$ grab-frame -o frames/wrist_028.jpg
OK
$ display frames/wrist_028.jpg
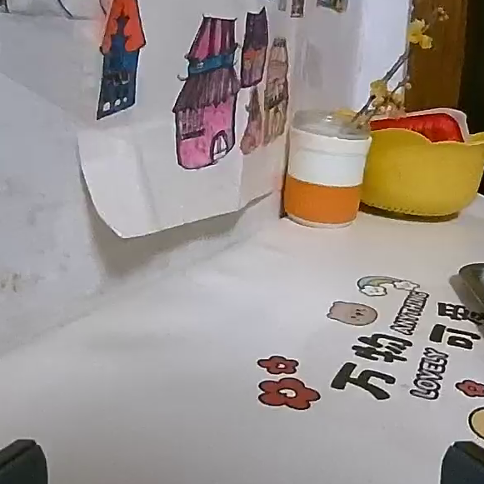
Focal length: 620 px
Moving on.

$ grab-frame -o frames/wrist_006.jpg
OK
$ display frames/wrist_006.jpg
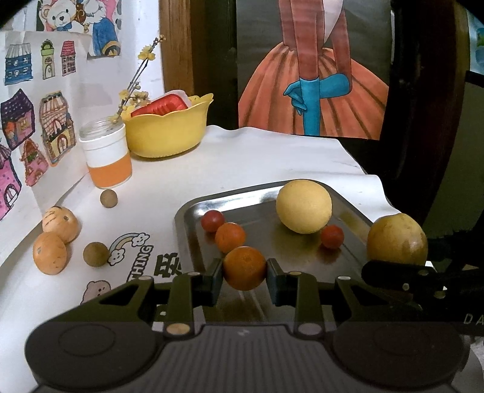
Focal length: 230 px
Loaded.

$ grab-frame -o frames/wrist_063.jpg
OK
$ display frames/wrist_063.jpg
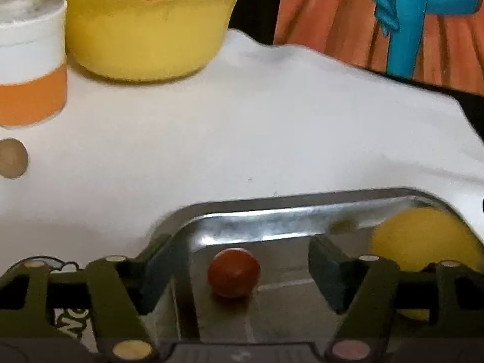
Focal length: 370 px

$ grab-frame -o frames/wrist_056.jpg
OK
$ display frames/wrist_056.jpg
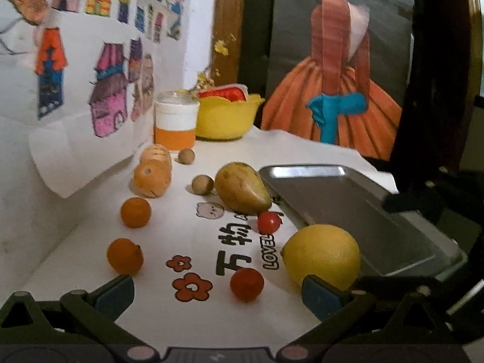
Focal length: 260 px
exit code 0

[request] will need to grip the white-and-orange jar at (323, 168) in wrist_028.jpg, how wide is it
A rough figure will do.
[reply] About 77 mm, judging by the image.
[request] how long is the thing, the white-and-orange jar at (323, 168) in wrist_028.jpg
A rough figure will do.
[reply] Approximately 120 mm.
